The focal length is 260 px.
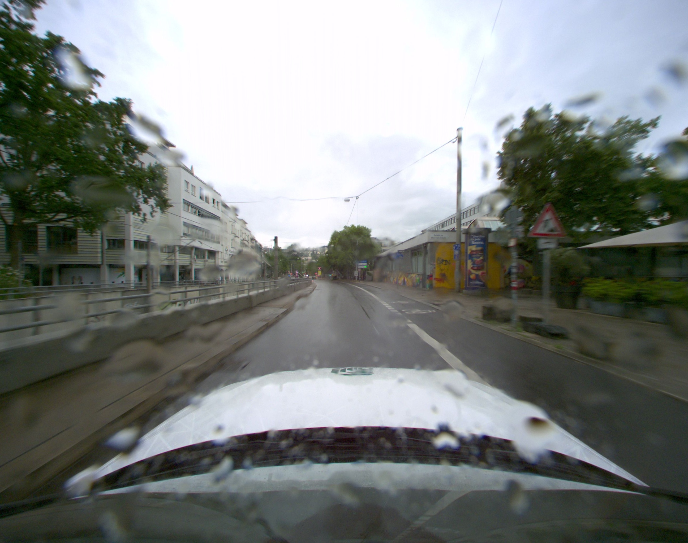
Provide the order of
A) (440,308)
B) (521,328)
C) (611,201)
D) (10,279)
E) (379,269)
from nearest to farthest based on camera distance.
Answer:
(521,328), (440,308), (611,201), (10,279), (379,269)

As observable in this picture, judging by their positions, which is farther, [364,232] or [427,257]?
[364,232]

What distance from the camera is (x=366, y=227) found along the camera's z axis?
6232cm

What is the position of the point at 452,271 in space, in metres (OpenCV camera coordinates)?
(8.13, 0.08, 20.15)

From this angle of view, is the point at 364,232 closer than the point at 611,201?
No

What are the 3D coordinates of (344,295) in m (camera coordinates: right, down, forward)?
(-0.28, 1.75, 17.98)

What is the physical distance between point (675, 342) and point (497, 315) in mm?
3224

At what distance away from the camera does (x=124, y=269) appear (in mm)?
32233

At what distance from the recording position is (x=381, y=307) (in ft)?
36.6

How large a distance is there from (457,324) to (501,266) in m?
15.6

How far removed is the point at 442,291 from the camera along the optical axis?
1850 centimetres

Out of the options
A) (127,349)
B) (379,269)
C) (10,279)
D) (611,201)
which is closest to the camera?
(127,349)

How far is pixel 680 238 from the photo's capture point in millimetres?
7049

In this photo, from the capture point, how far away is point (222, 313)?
7.98 m

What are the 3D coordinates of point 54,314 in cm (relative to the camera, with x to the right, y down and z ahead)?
(-1248, 187, 1091)

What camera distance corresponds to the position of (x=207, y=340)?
18.1 ft

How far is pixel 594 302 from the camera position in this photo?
28.6ft

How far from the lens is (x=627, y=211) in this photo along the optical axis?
595 inches

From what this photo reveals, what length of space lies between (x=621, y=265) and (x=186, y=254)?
171ft

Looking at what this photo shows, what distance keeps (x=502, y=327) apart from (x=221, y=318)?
26.1 ft

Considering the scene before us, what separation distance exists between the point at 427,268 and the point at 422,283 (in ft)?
4.65

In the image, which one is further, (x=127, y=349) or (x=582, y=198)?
(x=582, y=198)

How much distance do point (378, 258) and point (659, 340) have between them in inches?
2136
